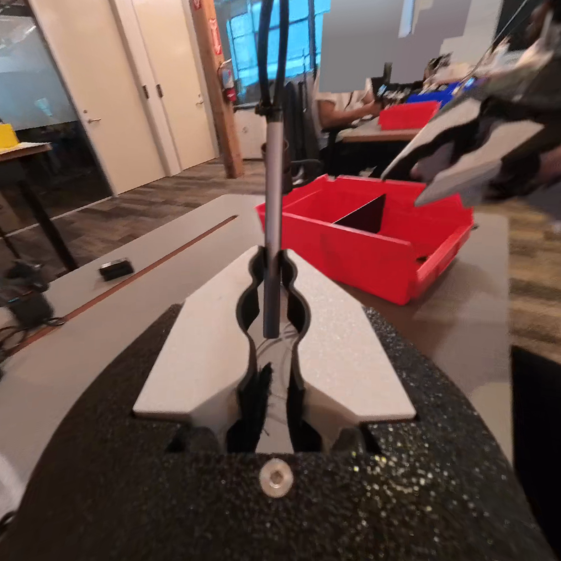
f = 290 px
Q1. In this picture, how far from the camera is the spot at x=360, y=367? I need it in millimeters. Answer in JSON.
A1. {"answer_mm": 75}

Q2. Checking: how far is the spot at x=560, y=10 from my camera right now? I need it in millimeters. Answer in JSON.
A2. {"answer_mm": 210}

Q3. Is it the spot at x=165, y=53 or the spot at x=118, y=241 that's farther from the camera? Answer in JSON.
A3. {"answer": "spot at x=165, y=53"}

Q4. Depth of the spot at x=272, y=27 from the viewer? I need it in millimeters. Answer in JSON.
A4. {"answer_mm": 4329}

Q5. Estimate the camera's range to the spot at x=176, y=420. I need it in millimeters. Answer in JSON.
A5. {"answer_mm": 62}

